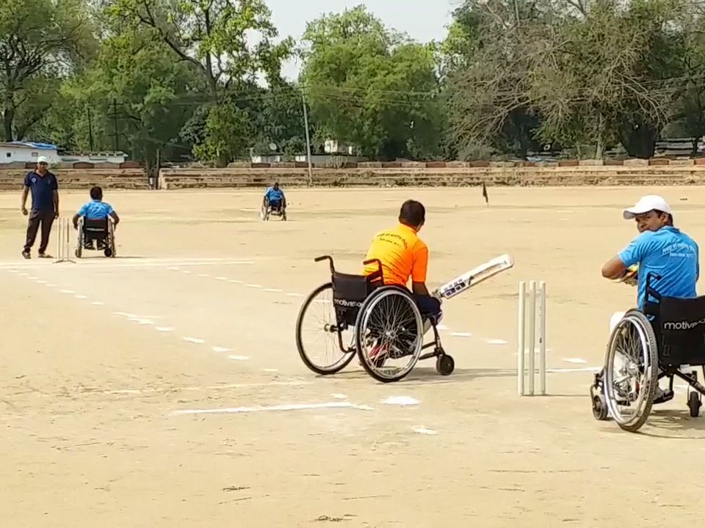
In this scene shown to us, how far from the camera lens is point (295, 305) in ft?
47.1

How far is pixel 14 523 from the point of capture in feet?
17.7

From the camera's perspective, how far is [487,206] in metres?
46.8

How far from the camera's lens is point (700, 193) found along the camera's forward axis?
57566mm

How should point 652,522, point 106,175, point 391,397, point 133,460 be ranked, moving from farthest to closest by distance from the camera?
point 106,175, point 391,397, point 133,460, point 652,522

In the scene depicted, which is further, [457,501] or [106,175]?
[106,175]

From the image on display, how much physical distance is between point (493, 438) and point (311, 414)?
51.6 inches

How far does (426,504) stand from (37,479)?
1983 millimetres

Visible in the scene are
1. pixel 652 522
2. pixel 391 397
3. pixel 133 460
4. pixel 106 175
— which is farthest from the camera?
pixel 106 175

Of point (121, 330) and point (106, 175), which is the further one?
point (106, 175)

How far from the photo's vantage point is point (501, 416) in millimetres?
7915

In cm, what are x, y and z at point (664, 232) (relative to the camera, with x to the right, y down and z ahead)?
(190, -19, 761)

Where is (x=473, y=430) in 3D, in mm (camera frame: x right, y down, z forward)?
(727, 1007, 7481)

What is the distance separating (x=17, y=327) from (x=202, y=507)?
7007 mm

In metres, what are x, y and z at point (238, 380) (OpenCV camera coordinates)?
(-0.86, 0.89, 9.32)

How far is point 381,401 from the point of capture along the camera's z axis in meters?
8.44

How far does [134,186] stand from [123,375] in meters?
67.4

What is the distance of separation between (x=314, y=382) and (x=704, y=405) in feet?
9.14

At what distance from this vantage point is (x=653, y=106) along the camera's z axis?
262ft

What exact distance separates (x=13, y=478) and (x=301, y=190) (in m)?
65.0

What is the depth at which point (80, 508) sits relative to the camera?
5645 millimetres

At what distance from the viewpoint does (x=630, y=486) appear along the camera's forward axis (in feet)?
20.1

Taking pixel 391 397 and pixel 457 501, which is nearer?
pixel 457 501
